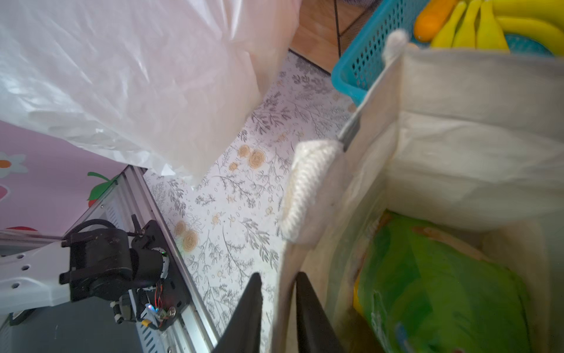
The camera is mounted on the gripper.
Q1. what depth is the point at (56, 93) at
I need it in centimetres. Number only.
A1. 11.5

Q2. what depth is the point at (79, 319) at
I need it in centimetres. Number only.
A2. 43.0

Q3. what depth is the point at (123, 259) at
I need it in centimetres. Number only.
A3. 29.8

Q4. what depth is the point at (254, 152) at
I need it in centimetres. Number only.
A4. 41.4

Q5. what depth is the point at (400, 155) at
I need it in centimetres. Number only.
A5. 13.6

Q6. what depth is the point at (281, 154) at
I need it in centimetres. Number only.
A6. 38.7

